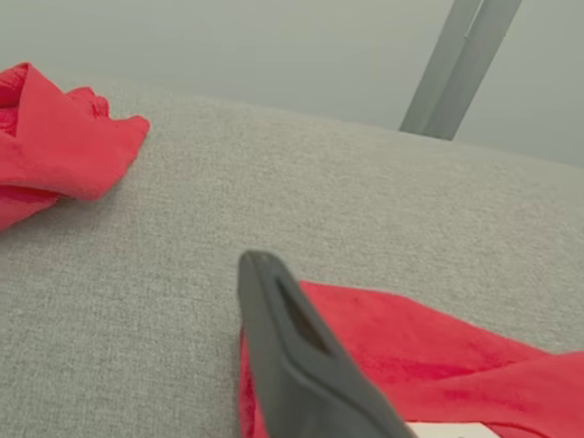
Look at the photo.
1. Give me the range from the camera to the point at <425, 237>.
398mm
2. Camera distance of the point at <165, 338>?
264mm
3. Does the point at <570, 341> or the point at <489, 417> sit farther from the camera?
The point at <570, 341>
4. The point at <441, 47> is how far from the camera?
866mm
